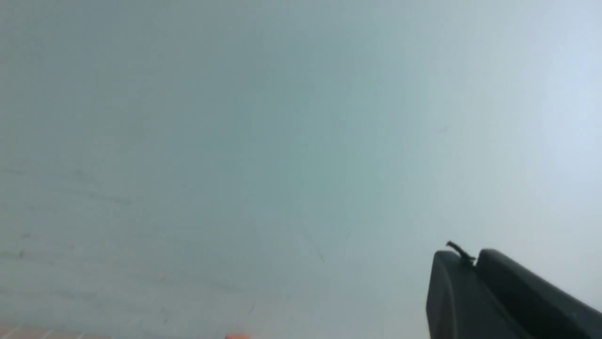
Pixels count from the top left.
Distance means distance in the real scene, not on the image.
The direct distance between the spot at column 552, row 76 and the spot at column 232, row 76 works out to 0.432 meters.
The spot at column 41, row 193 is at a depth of 0.542 meters.
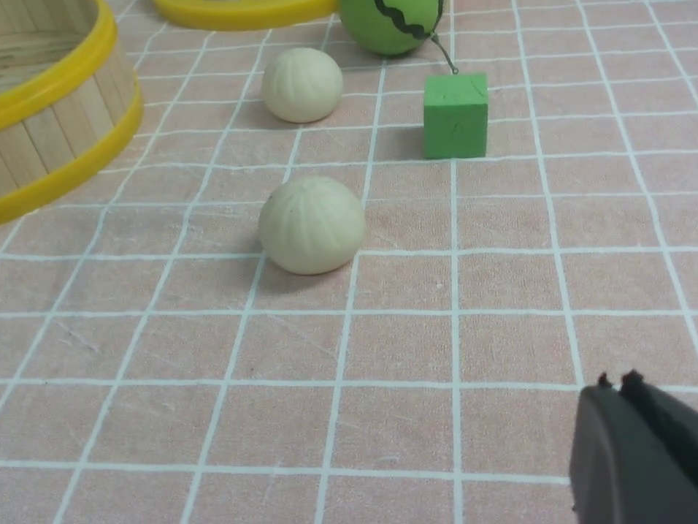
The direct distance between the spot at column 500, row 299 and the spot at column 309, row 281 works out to 0.094 meters.
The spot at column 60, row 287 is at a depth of 0.353 meters.
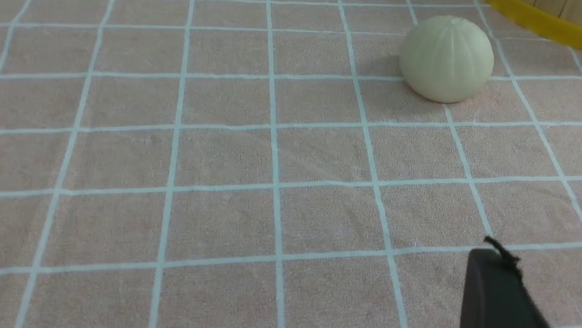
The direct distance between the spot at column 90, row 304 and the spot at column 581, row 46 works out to 0.314 meters.
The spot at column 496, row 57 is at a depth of 0.341 meters.
